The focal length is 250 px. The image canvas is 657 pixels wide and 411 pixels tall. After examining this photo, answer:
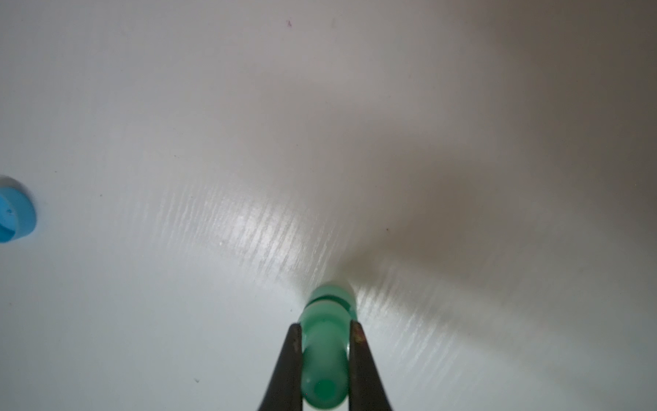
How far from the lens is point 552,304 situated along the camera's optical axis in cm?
11.5

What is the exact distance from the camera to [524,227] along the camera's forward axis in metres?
0.107

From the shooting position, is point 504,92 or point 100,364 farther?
point 100,364

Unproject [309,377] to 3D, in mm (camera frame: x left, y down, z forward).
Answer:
(6, 47, 74)

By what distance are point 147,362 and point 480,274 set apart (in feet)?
0.577

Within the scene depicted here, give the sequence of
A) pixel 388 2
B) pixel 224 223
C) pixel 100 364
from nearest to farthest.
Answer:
1. pixel 388 2
2. pixel 224 223
3. pixel 100 364

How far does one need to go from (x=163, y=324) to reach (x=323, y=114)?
0.417 feet

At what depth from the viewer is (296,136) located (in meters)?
0.103

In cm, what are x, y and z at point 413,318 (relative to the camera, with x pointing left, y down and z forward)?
(-4.1, 5.1, 12.1)

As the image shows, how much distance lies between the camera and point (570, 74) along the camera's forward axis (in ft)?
0.307

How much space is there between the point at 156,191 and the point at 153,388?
0.347 ft

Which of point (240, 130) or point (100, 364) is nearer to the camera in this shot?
point (240, 130)

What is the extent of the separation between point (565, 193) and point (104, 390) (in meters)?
0.250

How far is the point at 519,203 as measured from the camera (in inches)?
4.15

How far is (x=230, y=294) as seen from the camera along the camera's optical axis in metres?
0.122

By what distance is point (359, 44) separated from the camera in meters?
0.094

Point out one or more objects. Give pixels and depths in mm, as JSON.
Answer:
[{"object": "small green plastic stamp", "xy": [325, 351], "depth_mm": 80}]

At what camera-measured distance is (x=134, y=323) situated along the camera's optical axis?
0.128 meters
